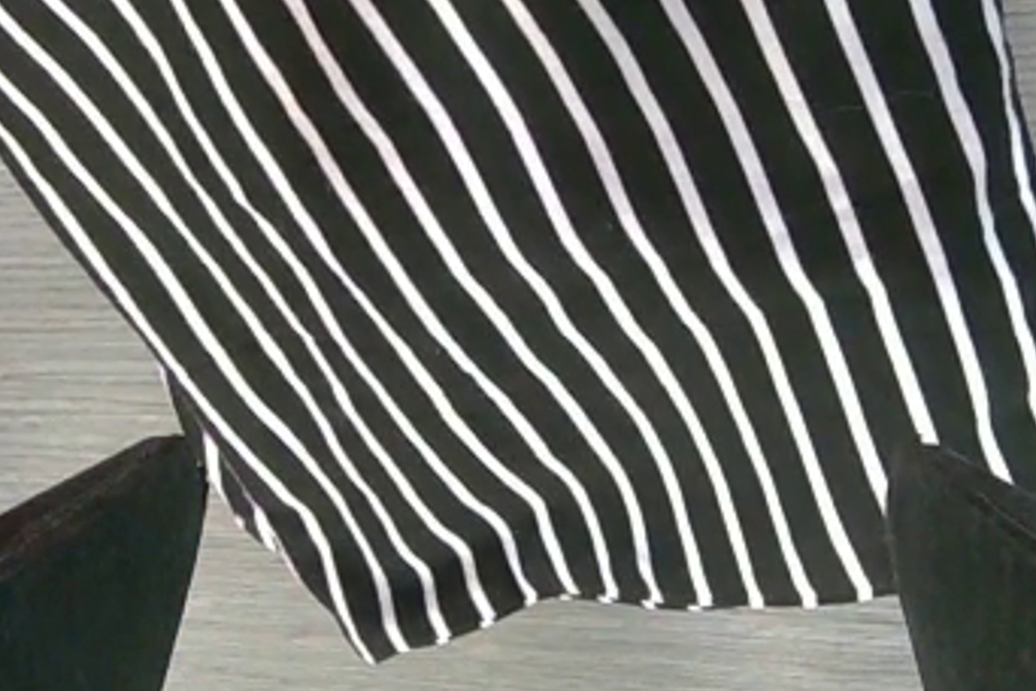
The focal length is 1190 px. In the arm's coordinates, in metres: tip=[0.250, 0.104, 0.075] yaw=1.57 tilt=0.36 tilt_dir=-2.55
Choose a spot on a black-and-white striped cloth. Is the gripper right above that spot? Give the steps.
Black-and-white striped cloth: pixel (474, 16)
Going straight down, the gripper lands at: (599, 292)
Error right in the image: about -0.017 m
Error up in the image: about 0.043 m
Image right, in the arm's axes = (cos(yaw), sin(yaw)) = (cos(1.57), sin(1.57)) = (0.001, 1.000)
Image up, in the arm's axes = (-sin(yaw), cos(yaw)) = (-1.000, 0.001)
Move = error right * image right + error up * image up = -0.017 * (0.001, 1.000) + 0.043 * (-1.000, 0.001) = (-0.043, -0.017) m
New position = tip + move = (0.250, 0.104) + (-0.043, -0.017) = (0.207, 0.087) m
Length of the move = sqrt((-0.043)^2 + (-0.017)^2) = 0.046 m
Lined up (within 0.02 m)? 0.046 >= 0.02, so no
